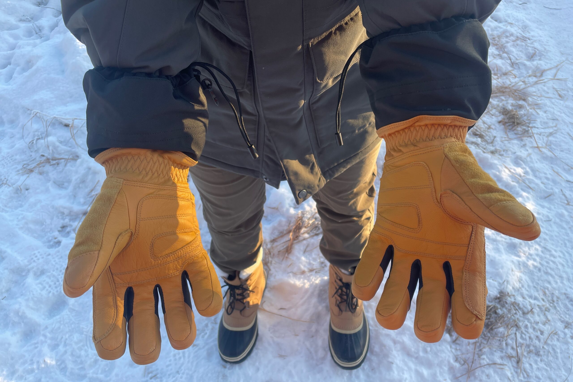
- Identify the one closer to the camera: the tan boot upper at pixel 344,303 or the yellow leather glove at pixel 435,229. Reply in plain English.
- Between the tan boot upper at pixel 344,303 and the yellow leather glove at pixel 435,229, the one more in the foreground is the yellow leather glove.
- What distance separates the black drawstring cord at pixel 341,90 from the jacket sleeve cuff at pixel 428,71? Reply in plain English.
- The vector from the black drawstring cord at pixel 341,90 to the jacket sleeve cuff at pixel 428,71 has a length of 5.3 inches.
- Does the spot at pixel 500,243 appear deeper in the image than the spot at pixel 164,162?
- yes
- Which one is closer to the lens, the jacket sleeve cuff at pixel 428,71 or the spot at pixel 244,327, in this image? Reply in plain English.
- Of the jacket sleeve cuff at pixel 428,71 and the spot at pixel 244,327, the one in front from the camera's view is the jacket sleeve cuff at pixel 428,71.
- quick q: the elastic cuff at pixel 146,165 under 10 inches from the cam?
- no
